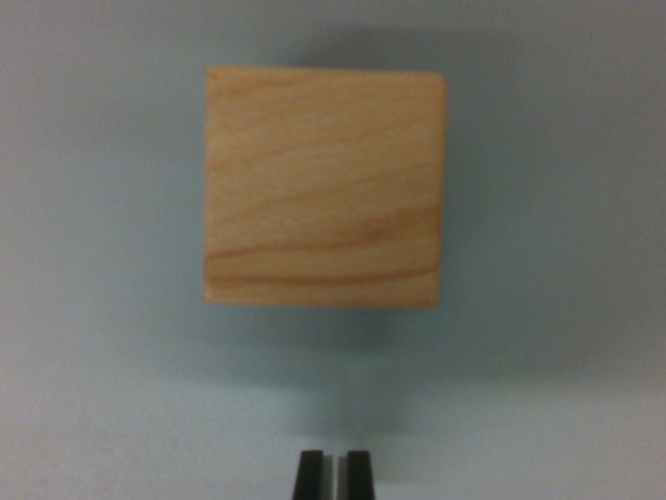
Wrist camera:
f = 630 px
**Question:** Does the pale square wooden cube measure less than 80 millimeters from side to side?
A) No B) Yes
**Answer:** B

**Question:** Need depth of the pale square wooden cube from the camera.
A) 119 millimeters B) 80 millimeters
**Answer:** A

